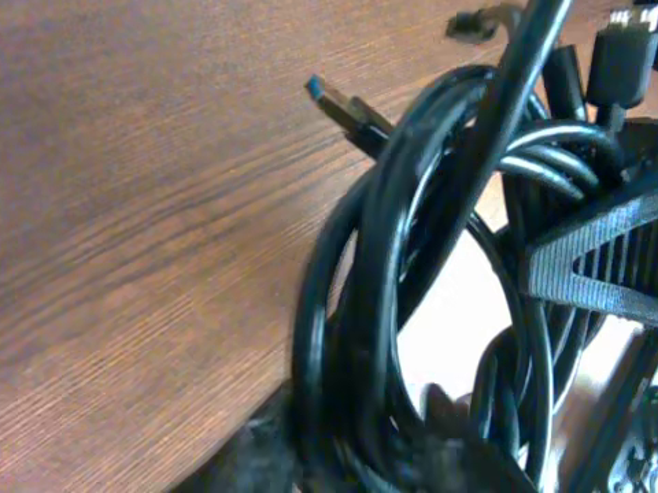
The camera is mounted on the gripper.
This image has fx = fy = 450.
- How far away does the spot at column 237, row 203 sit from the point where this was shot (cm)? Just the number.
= 26.5
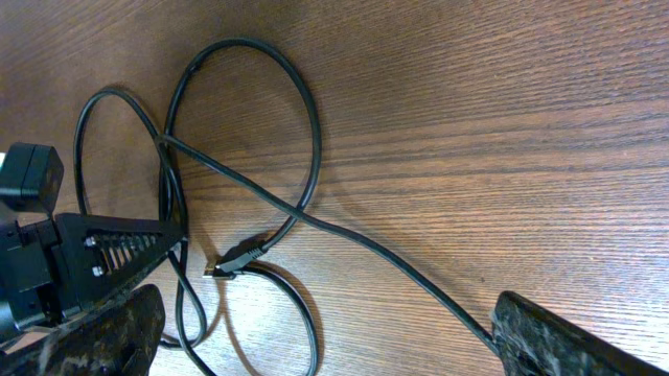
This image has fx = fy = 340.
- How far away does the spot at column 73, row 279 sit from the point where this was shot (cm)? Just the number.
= 21.1
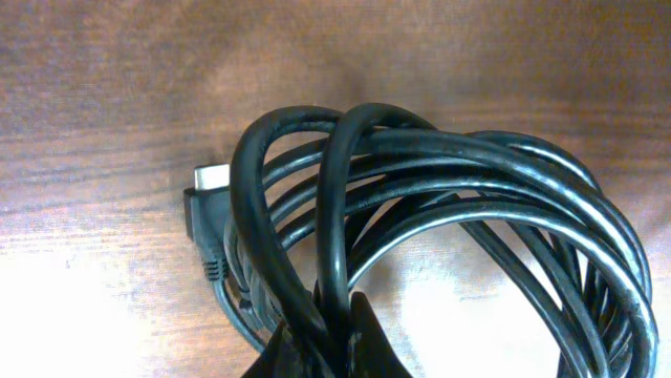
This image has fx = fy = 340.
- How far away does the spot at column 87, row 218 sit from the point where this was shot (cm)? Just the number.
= 14.2
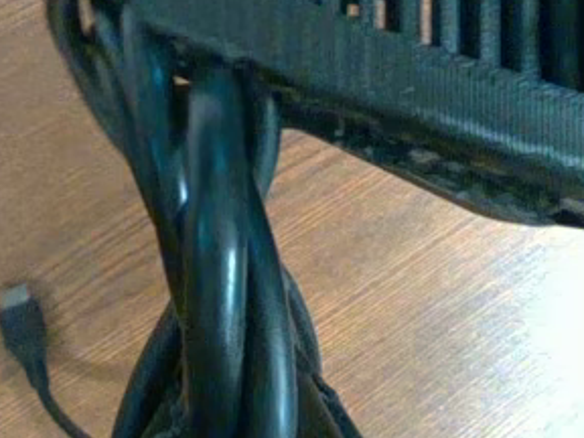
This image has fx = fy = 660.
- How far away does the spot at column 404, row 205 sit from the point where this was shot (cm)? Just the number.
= 37.5
